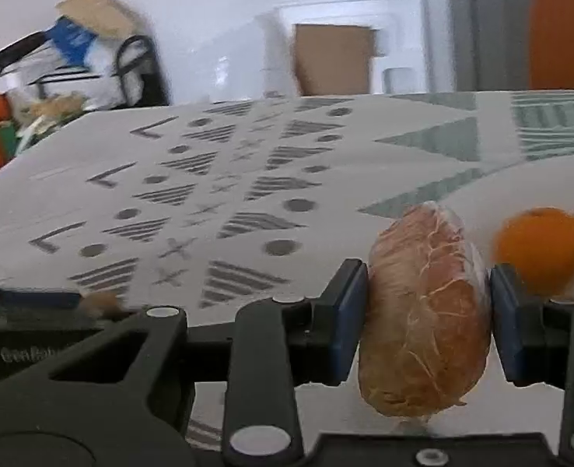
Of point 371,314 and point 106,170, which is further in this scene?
point 106,170

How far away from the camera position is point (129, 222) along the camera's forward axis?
0.38 meters

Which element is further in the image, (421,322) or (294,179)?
(294,179)

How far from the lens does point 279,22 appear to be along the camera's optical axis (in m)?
1.66

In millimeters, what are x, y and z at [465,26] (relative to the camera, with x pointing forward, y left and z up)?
(1511, -494, 582)

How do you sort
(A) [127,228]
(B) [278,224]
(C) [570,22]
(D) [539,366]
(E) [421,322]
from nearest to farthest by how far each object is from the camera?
1. (D) [539,366]
2. (E) [421,322]
3. (B) [278,224]
4. (A) [127,228]
5. (C) [570,22]

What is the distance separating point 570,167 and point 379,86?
1461 millimetres

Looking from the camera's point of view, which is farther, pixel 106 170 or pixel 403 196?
pixel 106 170

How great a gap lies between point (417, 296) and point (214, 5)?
1.79m

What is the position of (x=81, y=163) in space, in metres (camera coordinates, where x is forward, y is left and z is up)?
(0.487, 0.183, 0.054)

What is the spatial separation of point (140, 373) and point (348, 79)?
1.66 meters

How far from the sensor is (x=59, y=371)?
0.08 m

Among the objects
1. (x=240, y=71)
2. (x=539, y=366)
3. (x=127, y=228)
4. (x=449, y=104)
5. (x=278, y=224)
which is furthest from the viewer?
(x=240, y=71)

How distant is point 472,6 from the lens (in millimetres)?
1468

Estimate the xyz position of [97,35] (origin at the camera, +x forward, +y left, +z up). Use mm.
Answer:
(1744, 640, 601)

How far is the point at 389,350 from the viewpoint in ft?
0.39

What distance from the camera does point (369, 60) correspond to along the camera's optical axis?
1.62 m

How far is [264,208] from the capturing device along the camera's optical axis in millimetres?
356

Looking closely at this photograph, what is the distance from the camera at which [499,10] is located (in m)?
1.45

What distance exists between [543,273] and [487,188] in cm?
5.8

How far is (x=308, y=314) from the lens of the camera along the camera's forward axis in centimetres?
10.6

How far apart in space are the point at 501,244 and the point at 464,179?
0.10 m

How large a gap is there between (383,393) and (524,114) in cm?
33.8
